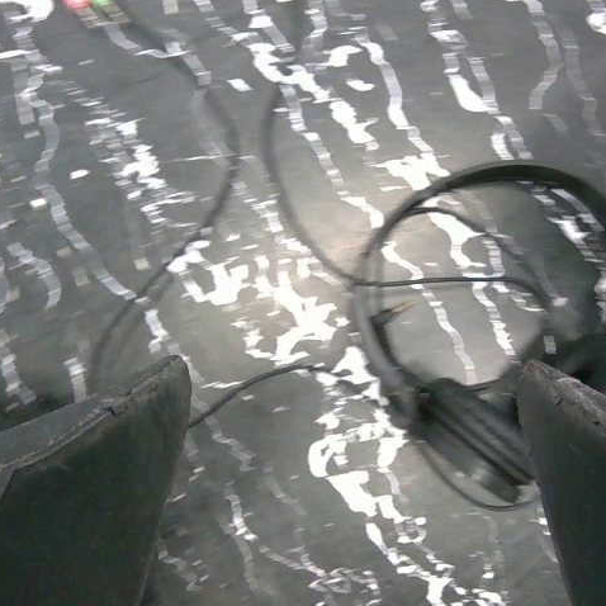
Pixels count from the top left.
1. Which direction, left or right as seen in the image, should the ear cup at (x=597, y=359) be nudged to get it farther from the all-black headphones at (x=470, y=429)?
right
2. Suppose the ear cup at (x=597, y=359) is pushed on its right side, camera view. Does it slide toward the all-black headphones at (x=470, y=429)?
yes
